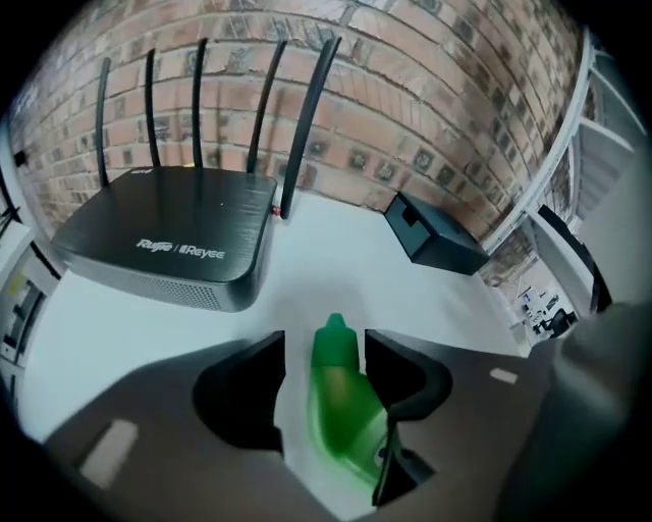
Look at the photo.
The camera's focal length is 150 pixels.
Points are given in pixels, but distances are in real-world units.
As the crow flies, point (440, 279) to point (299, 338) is 26.2 centimeters.
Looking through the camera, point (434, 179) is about 28.3 centimeters away.
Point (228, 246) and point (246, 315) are 5.5 centimeters apart.
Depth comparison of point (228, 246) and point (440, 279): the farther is point (440, 279).
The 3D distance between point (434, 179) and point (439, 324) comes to 30.4 centimeters.
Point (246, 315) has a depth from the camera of 10.8 centimeters.
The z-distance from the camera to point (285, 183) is 15.2 centimeters.
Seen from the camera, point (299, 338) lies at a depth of 10.9 centimeters.
